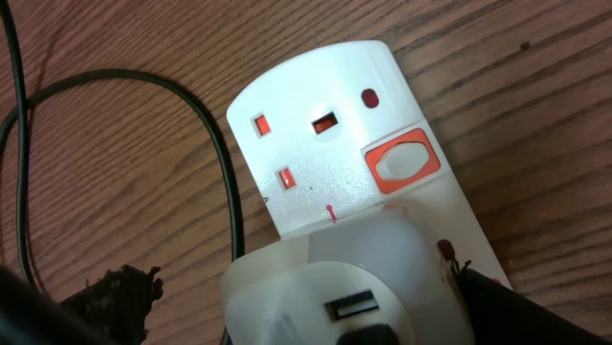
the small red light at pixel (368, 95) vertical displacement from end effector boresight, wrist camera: up by 51 mm
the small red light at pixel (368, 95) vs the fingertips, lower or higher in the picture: higher
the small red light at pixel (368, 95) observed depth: 103 mm
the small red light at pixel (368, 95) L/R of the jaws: right
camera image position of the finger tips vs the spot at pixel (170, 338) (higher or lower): higher
